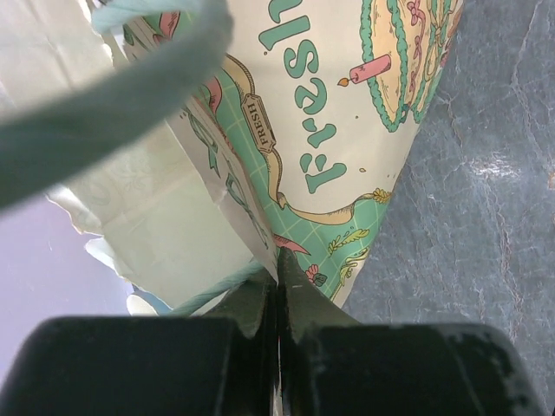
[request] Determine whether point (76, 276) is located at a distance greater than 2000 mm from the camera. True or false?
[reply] false
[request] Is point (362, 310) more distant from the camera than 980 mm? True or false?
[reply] false
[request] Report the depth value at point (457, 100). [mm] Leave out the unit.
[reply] 268
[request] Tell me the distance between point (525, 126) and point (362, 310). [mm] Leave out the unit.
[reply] 257
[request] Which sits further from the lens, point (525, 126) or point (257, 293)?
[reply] point (525, 126)
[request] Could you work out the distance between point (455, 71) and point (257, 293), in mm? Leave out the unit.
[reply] 256
